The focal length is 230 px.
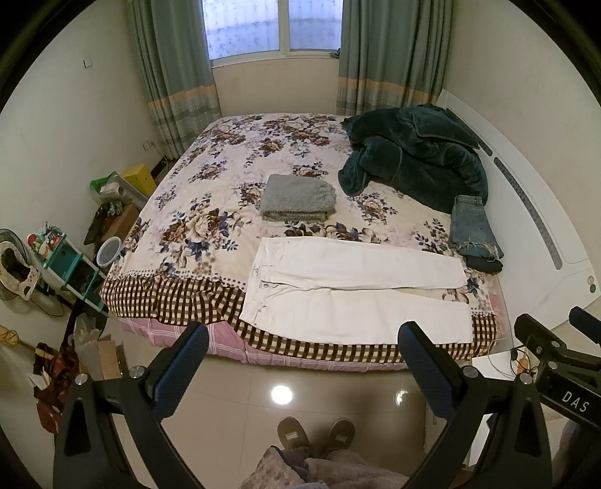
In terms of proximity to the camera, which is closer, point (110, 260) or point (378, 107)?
point (110, 260)

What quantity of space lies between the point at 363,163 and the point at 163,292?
1051 mm

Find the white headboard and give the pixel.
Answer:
(533, 211)

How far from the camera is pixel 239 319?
0.70 meters

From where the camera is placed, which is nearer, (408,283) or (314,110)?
(408,283)

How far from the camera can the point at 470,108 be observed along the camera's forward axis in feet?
3.17

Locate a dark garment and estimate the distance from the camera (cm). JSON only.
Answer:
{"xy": [484, 265], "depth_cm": 79.2}

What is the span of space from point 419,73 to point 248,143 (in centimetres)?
148.7

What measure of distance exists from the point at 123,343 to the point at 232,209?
111.2 cm

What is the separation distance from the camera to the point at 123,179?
1335 mm

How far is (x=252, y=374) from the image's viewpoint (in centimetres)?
101.9

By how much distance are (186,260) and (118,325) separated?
920 mm

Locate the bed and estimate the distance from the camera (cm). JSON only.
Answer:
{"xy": [210, 196], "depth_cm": 105.7}

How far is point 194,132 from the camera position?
1.95m

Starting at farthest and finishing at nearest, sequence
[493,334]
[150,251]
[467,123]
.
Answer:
[467,123] → [150,251] → [493,334]

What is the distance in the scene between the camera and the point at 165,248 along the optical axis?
2.882ft

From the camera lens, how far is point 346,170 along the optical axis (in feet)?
3.65

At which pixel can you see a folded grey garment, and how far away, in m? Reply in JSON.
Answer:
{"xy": [297, 198], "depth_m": 0.935}

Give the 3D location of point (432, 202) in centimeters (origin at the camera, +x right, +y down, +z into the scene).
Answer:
(64.5, -26.1, 99.7)

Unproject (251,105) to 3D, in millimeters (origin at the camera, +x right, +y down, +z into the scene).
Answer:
(-488, -1413, 1816)

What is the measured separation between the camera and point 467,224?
0.88m
